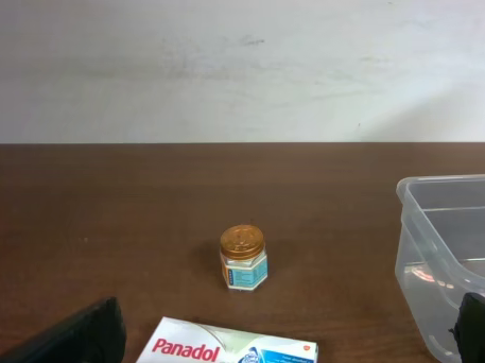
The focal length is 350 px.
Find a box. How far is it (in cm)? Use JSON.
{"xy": [194, 351], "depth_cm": 23.8}
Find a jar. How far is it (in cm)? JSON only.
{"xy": [242, 239], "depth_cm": 31.0}
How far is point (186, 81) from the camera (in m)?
0.573
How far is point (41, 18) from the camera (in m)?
0.521
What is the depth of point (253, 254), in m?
0.304
